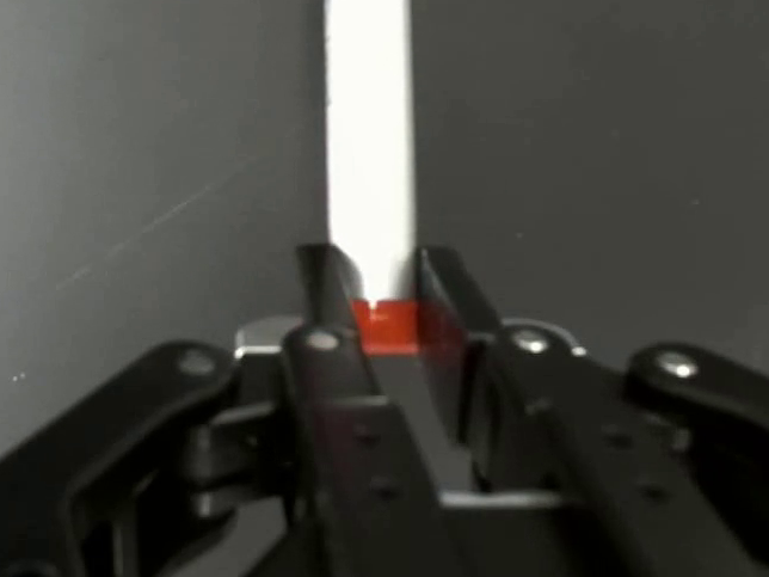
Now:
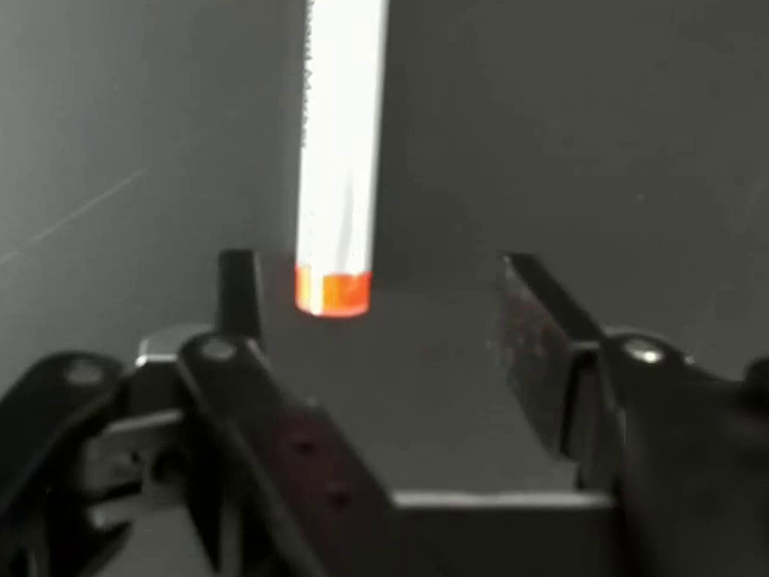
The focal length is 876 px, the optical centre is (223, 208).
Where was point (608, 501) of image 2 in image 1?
on the gripper
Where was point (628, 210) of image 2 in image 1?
[683, 216]
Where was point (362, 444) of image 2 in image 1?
[430, 456]
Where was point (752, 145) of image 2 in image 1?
out of view
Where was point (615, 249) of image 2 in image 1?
[672, 254]
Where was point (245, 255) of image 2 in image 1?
[329, 253]
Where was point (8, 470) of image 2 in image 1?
on the gripper
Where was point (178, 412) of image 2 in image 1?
on the gripper
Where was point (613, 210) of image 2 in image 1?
[668, 216]
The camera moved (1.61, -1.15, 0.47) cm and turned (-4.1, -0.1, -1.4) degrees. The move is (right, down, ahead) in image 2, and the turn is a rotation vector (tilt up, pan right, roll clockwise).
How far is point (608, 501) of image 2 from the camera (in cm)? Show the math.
Match in image 1: it moves with the camera, so can't triangulate
Depth by eye: about 9.9 cm
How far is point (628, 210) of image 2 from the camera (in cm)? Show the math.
Match in image 1: (683, 216)
Lens distortion: small
With the camera's turn undone = (683, 216) rotated by (4.1, 0.1, 1.4) degrees = (686, 165)
Disparity in x = 686 - 628 = 58 px
Pixels from centre = 686 - 223 = 463 px
Depth = (focal length * move right - pixels from centre * move ahead) / disparity = (876 * 1.61 - 463 * 0.47) / 58 = (1410.36 - 217.61) / 58 = 1192.75 / 58 = 20.6 cm
